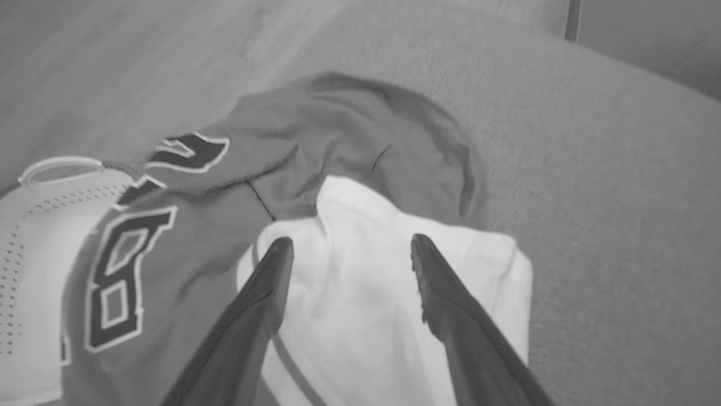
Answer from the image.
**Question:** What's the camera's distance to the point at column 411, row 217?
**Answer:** About 159 mm.

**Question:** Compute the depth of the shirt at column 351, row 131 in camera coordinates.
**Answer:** About 195 mm.

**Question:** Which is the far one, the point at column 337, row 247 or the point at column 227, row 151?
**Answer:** The point at column 227, row 151.

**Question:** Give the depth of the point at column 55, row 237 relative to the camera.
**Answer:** About 443 mm.

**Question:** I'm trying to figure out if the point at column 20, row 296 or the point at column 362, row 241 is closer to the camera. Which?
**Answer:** The point at column 362, row 241.

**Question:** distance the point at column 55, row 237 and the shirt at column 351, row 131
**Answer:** About 546 mm.

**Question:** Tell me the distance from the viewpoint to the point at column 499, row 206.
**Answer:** About 185 mm.

